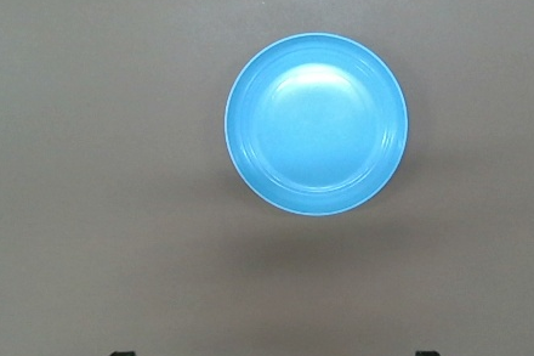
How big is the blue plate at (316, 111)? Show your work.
Real size ~ 19.7 cm
Opposite edges: (225, 123), (407, 123)
Apparent size = 407 - 225 = 182 px
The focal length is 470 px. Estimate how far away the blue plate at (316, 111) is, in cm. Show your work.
Distance from the camera = focal length * real size / apparent size = 470 * 19.7 / 182 = 50.9 cm
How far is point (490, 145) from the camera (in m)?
0.533
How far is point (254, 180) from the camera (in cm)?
52.7
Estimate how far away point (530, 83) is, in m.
0.516
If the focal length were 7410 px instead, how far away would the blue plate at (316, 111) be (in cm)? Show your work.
Distance from the camera = focal length * real size / apparent size = 7410 * 19.7 / 182 = 802.1 cm
